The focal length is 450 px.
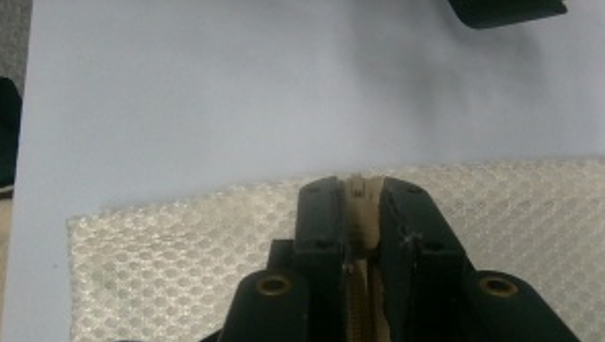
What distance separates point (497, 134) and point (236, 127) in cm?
8.2

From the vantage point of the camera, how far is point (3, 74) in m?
0.830

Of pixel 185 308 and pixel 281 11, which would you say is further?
pixel 281 11

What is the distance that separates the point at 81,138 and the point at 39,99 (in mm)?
20

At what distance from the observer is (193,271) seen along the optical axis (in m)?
0.126

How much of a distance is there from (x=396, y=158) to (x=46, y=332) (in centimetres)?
11.4

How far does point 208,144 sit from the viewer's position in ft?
0.459

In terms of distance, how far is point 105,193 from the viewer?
13.6cm

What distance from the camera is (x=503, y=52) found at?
0.147 m

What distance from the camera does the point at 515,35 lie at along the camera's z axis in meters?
0.149

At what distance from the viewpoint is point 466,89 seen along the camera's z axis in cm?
14.3

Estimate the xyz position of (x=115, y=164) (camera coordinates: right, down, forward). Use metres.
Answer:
(-0.057, -0.002, 0.139)

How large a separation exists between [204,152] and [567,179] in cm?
10.9

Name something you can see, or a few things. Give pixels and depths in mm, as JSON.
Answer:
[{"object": "beige zipper tape", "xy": [359, 191], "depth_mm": 104}]

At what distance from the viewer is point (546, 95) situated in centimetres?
14.2

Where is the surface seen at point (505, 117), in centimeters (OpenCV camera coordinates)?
(6.4, -1.7, 14.0)

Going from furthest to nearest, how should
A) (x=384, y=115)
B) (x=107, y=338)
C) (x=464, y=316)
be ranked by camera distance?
(x=384, y=115)
(x=107, y=338)
(x=464, y=316)

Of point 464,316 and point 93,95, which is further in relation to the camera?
point 93,95
